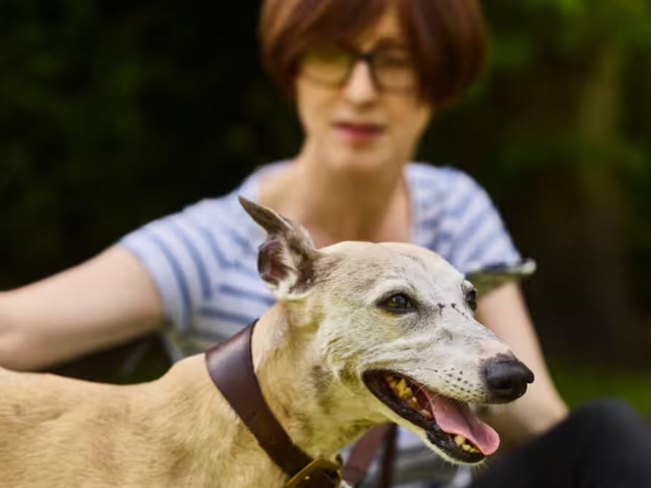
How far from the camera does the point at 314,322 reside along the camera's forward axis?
216 centimetres

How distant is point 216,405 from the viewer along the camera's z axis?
2143 millimetres

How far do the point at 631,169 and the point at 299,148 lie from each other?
106 inches

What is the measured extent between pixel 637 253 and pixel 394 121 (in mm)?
9172

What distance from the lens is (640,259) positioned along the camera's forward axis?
11.9m

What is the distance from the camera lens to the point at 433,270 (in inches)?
85.2

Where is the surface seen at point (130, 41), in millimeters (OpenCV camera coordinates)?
(-1162, -1208, 7533)

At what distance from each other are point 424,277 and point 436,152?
6419 millimetres

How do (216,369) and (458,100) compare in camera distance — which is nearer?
(216,369)

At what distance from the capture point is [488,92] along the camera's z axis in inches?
337

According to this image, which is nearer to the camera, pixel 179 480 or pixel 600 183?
pixel 179 480

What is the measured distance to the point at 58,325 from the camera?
2.72 m

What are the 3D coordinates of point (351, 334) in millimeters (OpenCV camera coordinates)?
(43, 152, 2109)

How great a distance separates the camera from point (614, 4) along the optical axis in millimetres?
6901

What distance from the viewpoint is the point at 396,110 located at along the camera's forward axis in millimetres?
3102

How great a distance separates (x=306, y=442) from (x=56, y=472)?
422mm

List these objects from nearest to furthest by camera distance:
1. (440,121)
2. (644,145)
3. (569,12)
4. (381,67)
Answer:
(381,67), (569,12), (440,121), (644,145)

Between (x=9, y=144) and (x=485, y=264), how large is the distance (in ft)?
15.3

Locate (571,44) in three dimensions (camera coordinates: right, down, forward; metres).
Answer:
(1.51, -1.23, 7.68)

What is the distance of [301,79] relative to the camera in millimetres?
3208

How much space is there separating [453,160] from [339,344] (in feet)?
21.4

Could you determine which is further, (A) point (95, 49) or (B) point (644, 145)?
(B) point (644, 145)

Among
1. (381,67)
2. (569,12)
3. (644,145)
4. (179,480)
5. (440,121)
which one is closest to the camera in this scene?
(179,480)
